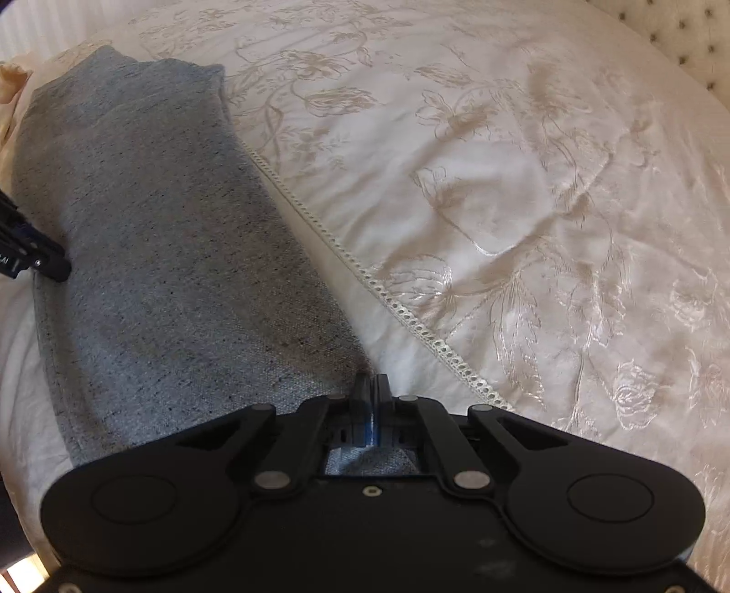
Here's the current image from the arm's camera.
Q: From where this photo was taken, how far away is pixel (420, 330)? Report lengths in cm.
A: 18.1 cm.
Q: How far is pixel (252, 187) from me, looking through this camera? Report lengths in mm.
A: 198 mm.
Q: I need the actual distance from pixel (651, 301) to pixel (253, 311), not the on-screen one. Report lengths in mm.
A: 301 mm.
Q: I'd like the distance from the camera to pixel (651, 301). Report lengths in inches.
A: 8.6 in.
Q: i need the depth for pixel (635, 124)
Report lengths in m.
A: 0.367 m.
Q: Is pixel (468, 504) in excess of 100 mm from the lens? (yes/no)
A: No.
